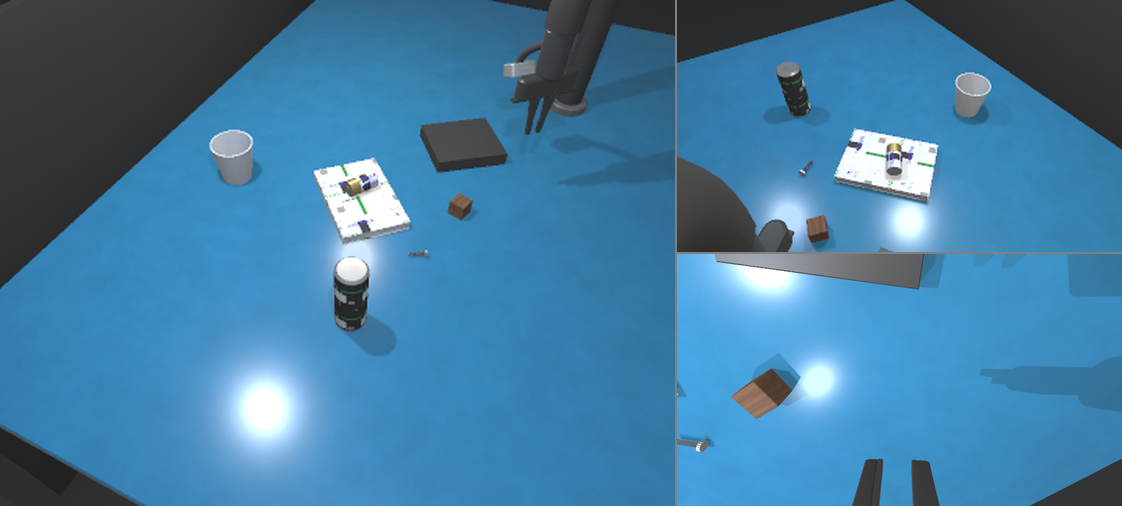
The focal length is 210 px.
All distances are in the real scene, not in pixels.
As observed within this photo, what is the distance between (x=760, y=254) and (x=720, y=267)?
62mm

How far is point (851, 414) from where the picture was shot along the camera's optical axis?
254 millimetres

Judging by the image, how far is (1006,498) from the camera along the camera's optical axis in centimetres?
33.5

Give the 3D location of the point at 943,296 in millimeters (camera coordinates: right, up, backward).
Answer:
(41, 78, -192)

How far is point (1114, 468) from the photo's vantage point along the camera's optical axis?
126.4cm

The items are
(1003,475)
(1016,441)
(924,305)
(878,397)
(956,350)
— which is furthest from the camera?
(1003,475)

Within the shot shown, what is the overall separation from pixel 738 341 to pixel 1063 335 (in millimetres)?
332

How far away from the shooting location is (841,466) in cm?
29.6

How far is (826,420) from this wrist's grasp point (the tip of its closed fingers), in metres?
0.183

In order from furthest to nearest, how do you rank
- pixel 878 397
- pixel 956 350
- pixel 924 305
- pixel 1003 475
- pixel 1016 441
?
pixel 1003 475
pixel 1016 441
pixel 878 397
pixel 956 350
pixel 924 305

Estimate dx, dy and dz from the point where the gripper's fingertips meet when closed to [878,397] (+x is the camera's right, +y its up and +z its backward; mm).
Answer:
(-24, 20, -144)

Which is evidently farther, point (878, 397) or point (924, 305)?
point (878, 397)

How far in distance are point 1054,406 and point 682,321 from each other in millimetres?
414

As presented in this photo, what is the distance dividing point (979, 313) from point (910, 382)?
0.098 meters

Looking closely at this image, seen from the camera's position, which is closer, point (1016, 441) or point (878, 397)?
point (878, 397)

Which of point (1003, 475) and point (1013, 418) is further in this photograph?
point (1003, 475)

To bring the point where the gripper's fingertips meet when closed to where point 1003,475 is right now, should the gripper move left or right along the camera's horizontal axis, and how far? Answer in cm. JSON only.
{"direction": "right", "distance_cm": 15.7}

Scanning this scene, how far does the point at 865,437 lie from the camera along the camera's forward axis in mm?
272

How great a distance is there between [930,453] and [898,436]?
55 mm

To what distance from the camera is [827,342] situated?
212mm

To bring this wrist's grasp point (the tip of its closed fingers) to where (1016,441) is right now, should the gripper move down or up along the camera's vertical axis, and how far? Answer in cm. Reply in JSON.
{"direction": "down", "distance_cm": 4.3}

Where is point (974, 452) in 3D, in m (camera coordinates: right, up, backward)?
(0.104, -0.100, -0.286)

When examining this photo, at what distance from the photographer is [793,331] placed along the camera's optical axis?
20.6 cm

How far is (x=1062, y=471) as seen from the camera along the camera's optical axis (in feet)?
1.007

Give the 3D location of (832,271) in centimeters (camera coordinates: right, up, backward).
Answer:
(-5.1, 8.2, -15.6)

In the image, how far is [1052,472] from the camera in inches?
12.10

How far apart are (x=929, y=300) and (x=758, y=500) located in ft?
1.290
